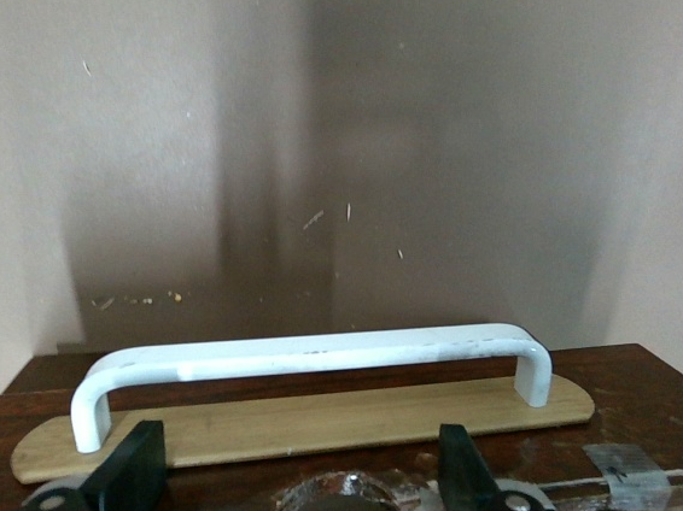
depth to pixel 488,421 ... 18.2 centimetres
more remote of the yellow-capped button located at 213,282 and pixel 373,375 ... not in the image
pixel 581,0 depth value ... 28.0 centimetres
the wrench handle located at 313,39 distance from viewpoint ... not in frame
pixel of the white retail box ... not found
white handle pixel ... 303,354
